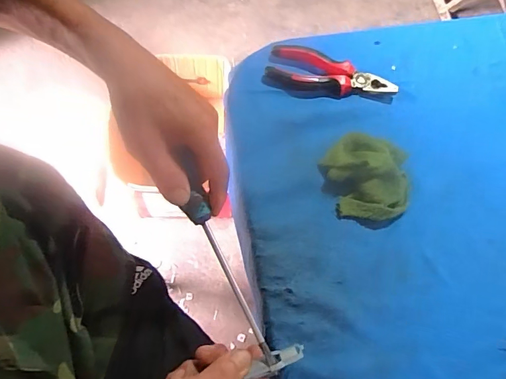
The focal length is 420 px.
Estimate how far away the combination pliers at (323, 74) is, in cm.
52.0
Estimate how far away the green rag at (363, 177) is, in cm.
47.0
